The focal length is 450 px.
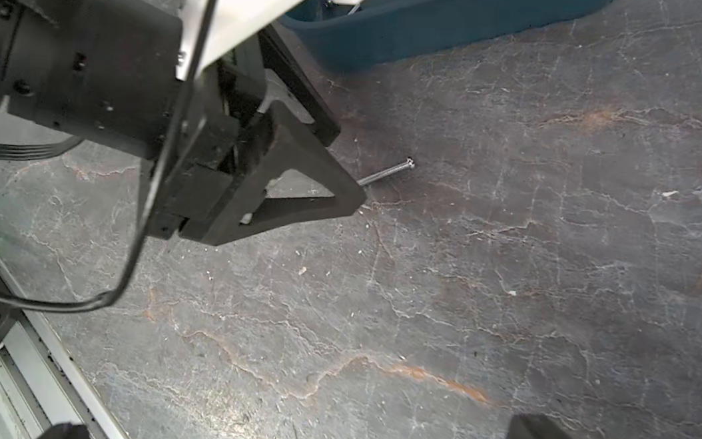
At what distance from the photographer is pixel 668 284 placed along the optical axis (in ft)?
0.820

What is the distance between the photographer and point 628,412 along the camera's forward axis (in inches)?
9.34

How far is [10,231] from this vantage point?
0.408 m

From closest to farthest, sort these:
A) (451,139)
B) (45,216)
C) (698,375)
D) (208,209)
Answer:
(208,209), (698,375), (451,139), (45,216)

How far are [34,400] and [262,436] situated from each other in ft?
0.681

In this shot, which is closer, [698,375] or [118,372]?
[698,375]

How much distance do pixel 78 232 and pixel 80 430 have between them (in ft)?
1.147

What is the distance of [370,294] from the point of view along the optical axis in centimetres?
28.9

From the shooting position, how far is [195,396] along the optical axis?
0.982 ft

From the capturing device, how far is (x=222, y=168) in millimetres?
173

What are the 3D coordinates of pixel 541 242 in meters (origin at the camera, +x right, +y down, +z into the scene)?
(0.107, 0.011, 0.272)

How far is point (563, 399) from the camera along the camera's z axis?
0.246m

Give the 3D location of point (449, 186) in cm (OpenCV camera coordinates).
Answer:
(6.2, -2.0, 29.8)

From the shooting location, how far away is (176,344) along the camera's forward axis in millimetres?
316

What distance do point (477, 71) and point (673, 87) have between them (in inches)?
4.28

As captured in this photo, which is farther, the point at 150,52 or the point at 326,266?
the point at 326,266

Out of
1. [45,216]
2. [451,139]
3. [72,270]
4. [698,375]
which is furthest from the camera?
[45,216]

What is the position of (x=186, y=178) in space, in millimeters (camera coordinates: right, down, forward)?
(-63, -15, 162)

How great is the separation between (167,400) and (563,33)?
355mm

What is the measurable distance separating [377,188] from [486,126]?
0.260 feet

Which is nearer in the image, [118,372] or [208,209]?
[208,209]

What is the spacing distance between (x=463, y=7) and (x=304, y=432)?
0.852ft

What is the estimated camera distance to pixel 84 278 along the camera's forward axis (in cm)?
36.1
